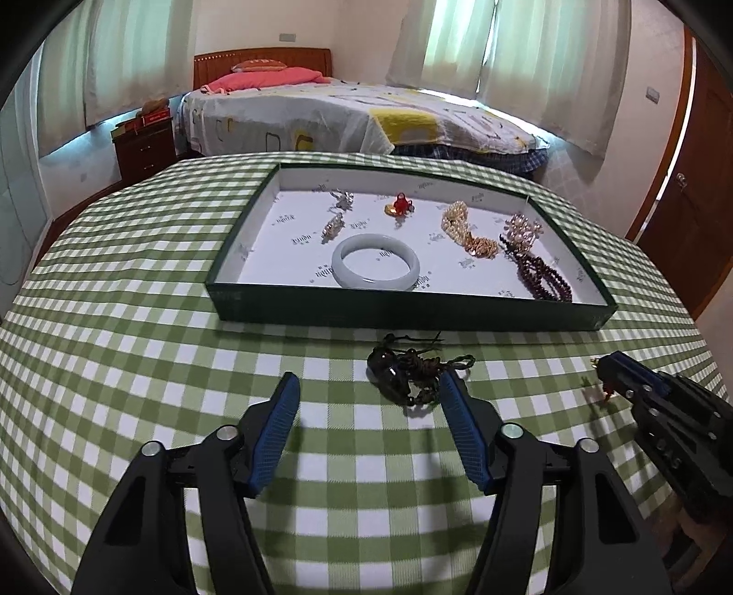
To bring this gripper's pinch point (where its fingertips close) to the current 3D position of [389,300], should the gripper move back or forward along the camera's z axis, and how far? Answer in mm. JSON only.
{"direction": "forward", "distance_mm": 30}

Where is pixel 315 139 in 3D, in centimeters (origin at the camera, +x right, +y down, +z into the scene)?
(-13.7, -42.1, 61.1)

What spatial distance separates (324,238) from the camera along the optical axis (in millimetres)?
244

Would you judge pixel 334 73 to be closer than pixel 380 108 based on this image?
No

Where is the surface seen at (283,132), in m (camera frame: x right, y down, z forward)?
(-0.253, -0.510, 0.682)

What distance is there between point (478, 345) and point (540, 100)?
5.714 ft

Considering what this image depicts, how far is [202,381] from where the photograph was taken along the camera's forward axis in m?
0.140

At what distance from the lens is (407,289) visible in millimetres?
209

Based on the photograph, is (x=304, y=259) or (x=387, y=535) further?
(x=304, y=259)

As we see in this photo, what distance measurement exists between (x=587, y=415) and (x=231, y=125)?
1.338 meters

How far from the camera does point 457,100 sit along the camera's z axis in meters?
1.446

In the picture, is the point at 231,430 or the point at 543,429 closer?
the point at 231,430

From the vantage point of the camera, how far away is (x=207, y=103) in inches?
41.22

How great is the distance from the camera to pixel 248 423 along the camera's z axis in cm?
7.9

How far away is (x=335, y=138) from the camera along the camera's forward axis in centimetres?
56.7

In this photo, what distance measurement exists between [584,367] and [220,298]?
0.900 ft

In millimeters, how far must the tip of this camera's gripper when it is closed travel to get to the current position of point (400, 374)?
26

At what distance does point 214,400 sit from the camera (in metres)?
0.134

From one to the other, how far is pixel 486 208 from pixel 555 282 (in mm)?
149

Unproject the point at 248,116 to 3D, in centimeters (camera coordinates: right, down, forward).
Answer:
(-44.5, -69.2, 77.9)

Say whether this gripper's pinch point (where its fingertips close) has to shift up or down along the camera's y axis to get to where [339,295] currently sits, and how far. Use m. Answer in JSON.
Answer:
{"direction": "up", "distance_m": 0.041}

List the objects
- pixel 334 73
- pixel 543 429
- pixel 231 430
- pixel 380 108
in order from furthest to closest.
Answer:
pixel 334 73, pixel 380 108, pixel 543 429, pixel 231 430

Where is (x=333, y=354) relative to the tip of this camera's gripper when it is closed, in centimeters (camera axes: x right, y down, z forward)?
(-2.2, -0.6, 3.6)

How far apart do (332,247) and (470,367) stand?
0.149 meters

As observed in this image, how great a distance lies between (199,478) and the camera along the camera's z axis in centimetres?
5.2

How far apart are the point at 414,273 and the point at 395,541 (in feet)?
0.586

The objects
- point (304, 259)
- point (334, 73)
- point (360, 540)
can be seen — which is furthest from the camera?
point (334, 73)
